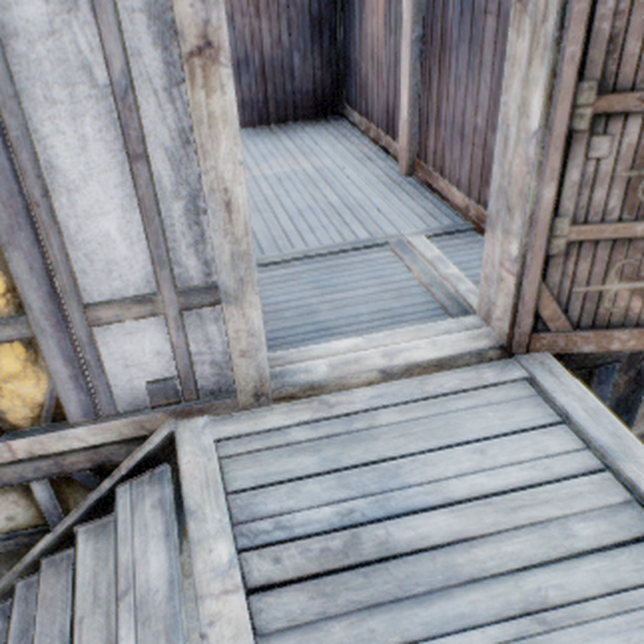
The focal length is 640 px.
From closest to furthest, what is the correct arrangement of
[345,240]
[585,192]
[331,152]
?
1. [585,192]
2. [345,240]
3. [331,152]

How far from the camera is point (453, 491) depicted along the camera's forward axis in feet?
8.13

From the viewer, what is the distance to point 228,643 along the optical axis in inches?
74.1

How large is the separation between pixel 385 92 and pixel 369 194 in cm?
133

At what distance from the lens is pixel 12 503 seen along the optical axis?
9.80ft

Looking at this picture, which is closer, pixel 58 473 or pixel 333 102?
pixel 58 473

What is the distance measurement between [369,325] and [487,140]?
1.69 m

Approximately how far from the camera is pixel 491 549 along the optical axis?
2218 mm

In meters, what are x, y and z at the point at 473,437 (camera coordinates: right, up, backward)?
(0.65, -0.52, -2.75)

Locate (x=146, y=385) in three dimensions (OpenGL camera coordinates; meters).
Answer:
(-0.81, -0.30, -2.87)

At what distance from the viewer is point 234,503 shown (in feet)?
8.10

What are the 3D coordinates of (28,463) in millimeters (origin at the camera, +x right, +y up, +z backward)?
(-1376, -669, -2854)

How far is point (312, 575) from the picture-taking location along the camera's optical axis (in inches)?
84.5

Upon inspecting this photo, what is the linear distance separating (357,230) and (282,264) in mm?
714

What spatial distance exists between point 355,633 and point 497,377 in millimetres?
1547

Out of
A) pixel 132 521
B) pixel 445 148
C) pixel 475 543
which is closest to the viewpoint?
pixel 475 543

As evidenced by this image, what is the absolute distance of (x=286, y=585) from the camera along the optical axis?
6.93 ft

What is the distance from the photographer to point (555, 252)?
2.97m

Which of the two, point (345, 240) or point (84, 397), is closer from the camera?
point (84, 397)

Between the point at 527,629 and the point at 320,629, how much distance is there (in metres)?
0.66

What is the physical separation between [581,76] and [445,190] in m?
2.75

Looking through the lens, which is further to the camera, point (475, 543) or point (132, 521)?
point (132, 521)

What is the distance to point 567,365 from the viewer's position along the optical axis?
3431mm
